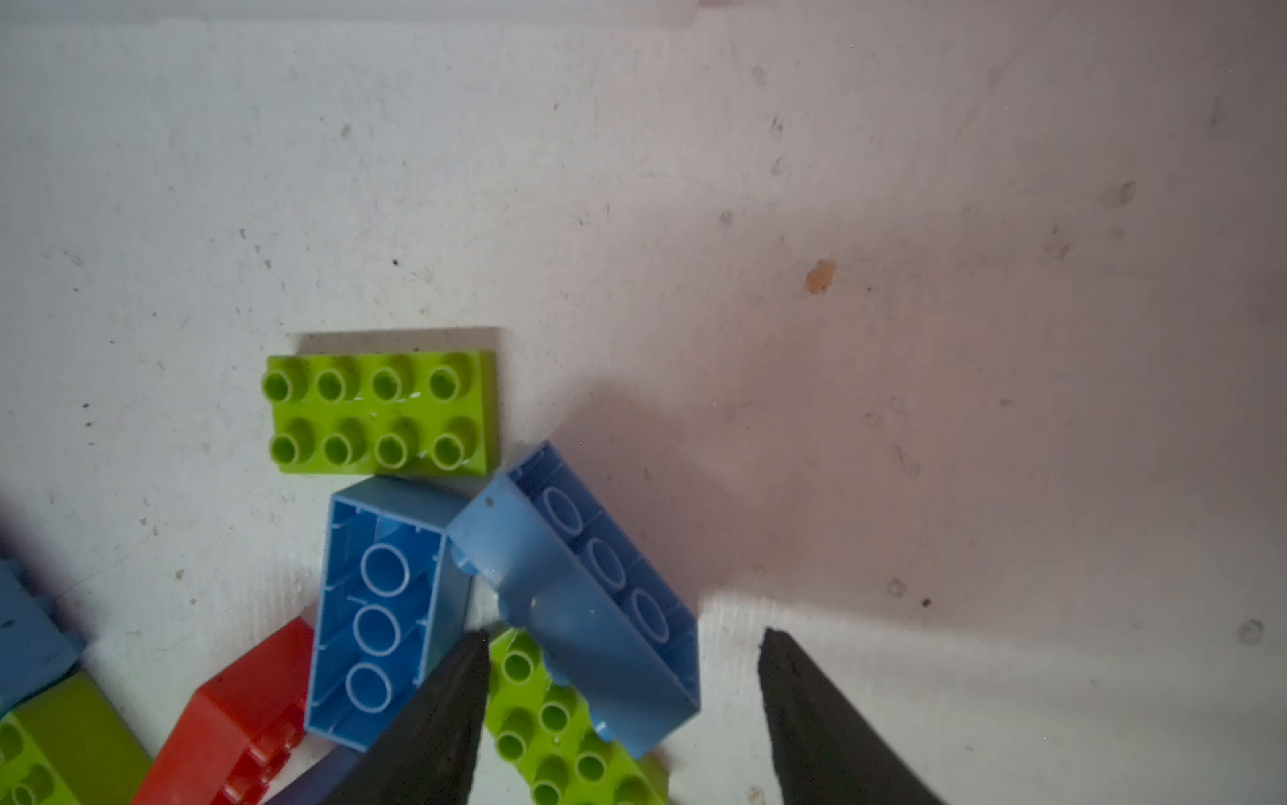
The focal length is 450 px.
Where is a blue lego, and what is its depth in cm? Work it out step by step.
Pixel: (610, 624)
Edges: (488, 484), (684, 721)
Span in pixels = sqrt((684 - 488)^2 + (721 - 484)^2) = 308 px
Actual span ≈ 6.4 cm
Distance from the camera = focal length * actual span / span in pixels = 450 * 6.4 / 308 = 9.4 cm
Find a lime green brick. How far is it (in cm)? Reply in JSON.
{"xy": [574, 769], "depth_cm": 12.7}
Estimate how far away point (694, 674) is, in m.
0.10
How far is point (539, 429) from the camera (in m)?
0.13
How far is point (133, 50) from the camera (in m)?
0.13
